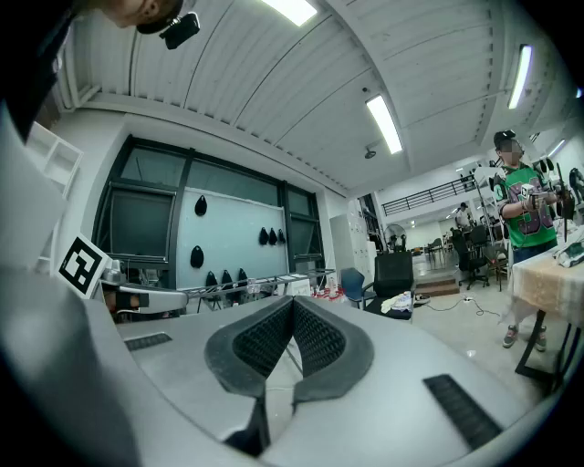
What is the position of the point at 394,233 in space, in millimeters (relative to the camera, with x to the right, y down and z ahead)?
(2939, 143, 3510)

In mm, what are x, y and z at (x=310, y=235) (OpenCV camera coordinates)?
(372, 144, 2952)

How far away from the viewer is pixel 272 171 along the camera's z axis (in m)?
2.345

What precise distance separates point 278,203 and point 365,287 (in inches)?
77.41

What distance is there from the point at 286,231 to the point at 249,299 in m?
1.280

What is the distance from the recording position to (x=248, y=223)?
201.2cm

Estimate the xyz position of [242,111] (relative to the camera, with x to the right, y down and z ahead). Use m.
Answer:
(-0.657, -1.512, 1.412)

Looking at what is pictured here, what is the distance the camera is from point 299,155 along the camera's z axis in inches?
93.32

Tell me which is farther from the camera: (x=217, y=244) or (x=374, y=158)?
(x=374, y=158)

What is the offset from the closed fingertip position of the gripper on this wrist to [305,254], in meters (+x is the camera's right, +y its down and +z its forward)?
(0.249, 0.456, 2.680)

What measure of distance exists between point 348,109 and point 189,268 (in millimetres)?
2824

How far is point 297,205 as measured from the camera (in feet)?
9.670

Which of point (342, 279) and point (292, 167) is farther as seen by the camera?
point (292, 167)

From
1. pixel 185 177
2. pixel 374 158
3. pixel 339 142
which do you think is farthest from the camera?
pixel 374 158

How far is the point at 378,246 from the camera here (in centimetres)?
427.4

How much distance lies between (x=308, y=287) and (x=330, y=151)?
228.5cm

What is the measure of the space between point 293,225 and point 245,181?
1166mm

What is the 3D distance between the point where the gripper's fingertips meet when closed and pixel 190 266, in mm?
1758

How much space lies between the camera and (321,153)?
2337 mm

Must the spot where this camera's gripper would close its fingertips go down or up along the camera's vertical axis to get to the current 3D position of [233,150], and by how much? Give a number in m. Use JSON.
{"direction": "up", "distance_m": 1.176}

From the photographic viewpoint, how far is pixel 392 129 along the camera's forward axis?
134.9 cm

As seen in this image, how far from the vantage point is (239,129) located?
1683 millimetres

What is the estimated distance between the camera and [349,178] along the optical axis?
3.184m

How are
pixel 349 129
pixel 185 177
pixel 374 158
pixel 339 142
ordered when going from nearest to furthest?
pixel 185 177
pixel 349 129
pixel 339 142
pixel 374 158

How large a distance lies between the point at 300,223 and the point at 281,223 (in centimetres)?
47.5

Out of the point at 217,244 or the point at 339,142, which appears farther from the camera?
the point at 339,142

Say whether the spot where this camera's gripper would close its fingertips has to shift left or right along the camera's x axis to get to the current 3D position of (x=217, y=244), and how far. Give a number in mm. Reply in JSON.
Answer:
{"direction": "left", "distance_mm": 957}
